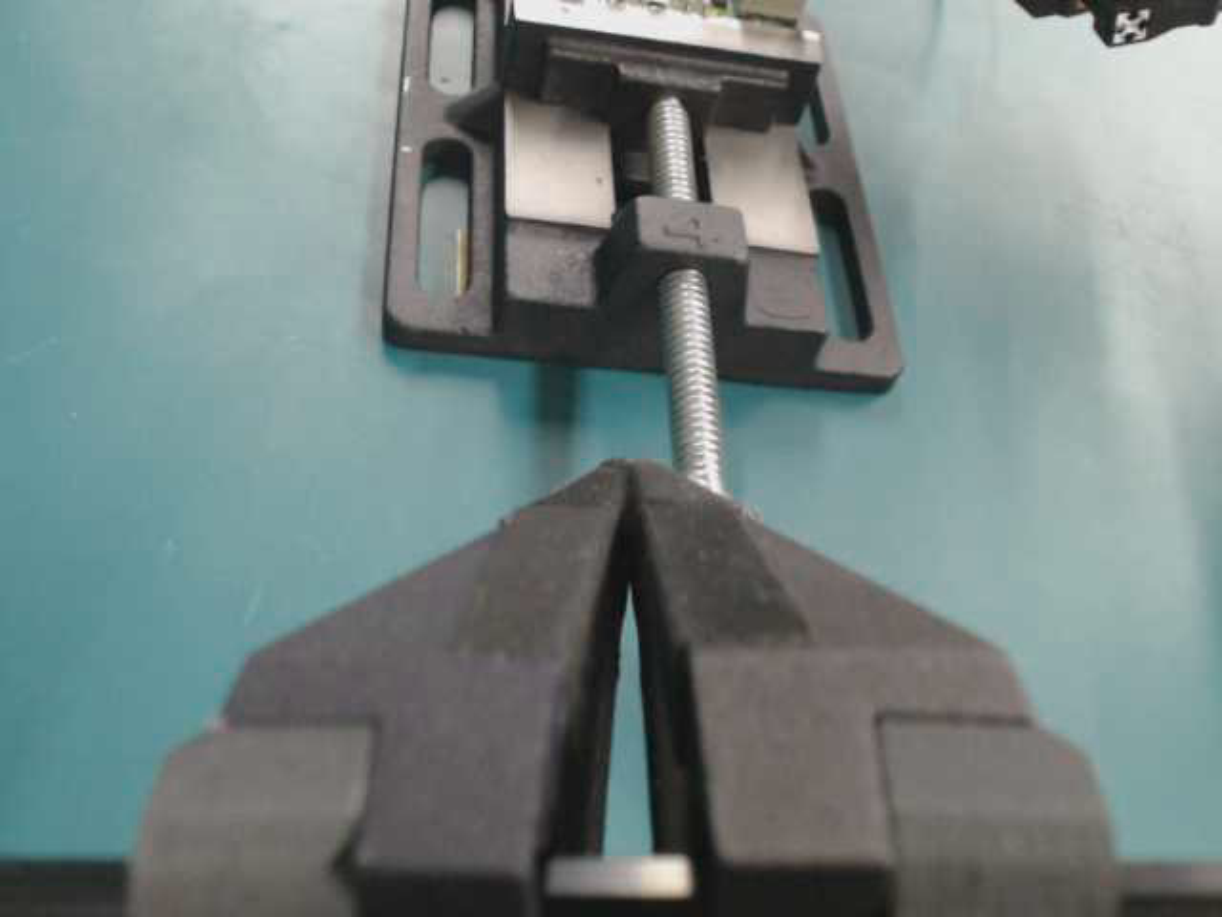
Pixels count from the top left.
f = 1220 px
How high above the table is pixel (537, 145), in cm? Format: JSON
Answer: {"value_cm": 2.9}
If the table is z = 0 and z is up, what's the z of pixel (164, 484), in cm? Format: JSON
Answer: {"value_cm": 0.0}
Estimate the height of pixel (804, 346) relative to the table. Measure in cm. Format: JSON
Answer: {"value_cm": 2.1}
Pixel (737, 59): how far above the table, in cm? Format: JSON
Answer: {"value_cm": 5.3}
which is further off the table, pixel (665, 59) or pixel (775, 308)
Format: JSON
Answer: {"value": "pixel (665, 59)"}
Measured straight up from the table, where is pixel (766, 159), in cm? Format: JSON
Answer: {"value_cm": 3.1}
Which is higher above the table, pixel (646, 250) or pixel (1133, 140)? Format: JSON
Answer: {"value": "pixel (646, 250)"}
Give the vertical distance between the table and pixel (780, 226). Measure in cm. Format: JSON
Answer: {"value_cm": 3.1}
